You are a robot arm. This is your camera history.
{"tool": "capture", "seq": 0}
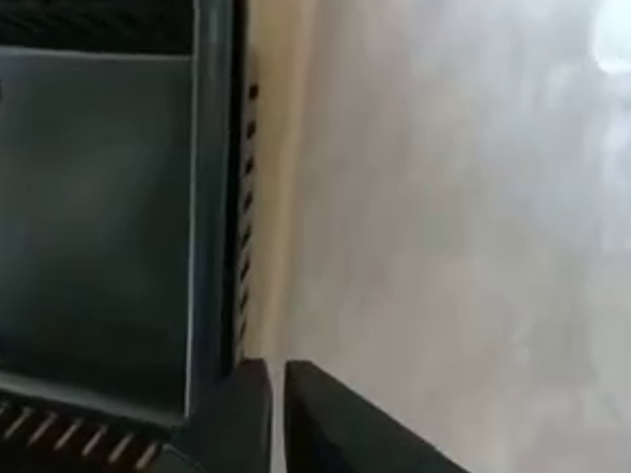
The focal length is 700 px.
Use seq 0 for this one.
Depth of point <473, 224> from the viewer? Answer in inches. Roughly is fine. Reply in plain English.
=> Around 8 inches.
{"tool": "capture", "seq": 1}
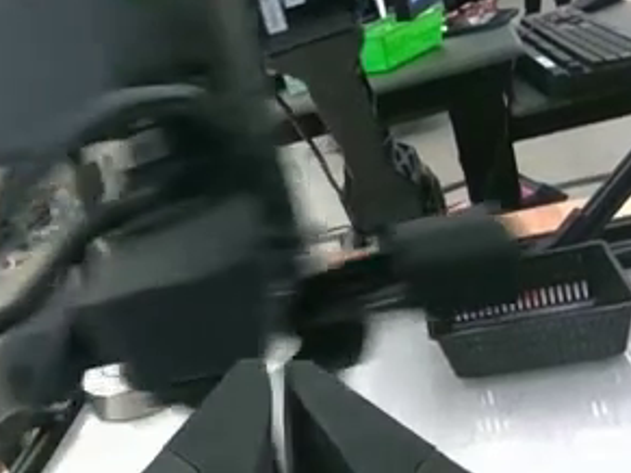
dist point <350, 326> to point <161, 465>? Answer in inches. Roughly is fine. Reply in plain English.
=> That's roughly 6 inches.
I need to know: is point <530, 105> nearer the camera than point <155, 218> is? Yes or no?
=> no
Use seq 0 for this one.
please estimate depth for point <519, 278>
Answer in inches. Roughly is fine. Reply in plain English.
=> 8 inches from the camera.
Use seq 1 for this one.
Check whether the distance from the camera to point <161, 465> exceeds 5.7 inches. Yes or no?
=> no
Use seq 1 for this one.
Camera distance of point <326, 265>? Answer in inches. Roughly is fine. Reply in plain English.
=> Around 9 inches.
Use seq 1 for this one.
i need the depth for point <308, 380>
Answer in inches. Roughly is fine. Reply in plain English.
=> 4 inches or so.
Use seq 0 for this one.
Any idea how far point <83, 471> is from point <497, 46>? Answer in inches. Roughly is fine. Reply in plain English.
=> Just about 6 inches.
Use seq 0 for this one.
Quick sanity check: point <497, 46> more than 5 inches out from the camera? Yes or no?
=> yes
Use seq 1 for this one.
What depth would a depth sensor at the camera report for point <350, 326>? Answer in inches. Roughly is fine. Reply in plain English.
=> 9 inches, roughly.
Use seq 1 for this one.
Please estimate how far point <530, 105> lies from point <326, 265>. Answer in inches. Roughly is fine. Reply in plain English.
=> That's roughly 35 inches.
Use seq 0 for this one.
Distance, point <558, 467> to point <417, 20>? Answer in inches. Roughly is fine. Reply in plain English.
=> I'd say 5 inches.
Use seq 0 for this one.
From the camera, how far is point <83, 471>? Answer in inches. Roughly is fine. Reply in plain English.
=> Around 7 inches.
